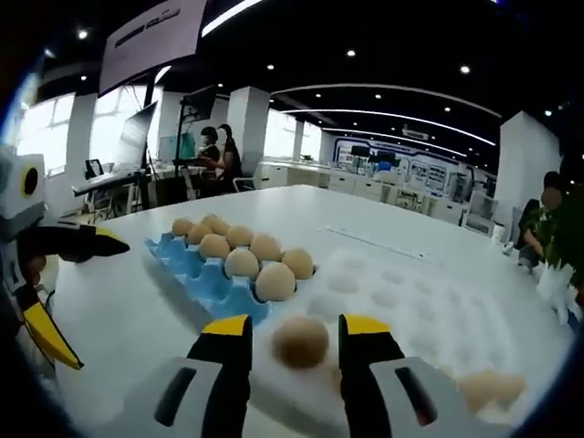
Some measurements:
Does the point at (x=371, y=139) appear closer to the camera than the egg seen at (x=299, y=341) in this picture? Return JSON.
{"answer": false}
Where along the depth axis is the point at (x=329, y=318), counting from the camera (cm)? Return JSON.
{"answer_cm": 16}
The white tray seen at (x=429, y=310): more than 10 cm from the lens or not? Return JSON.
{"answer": true}
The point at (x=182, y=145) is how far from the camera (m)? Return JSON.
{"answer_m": 1.45}
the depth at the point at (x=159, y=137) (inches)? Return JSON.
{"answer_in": 130}
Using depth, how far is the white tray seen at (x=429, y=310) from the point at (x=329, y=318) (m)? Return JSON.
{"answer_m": 0.12}
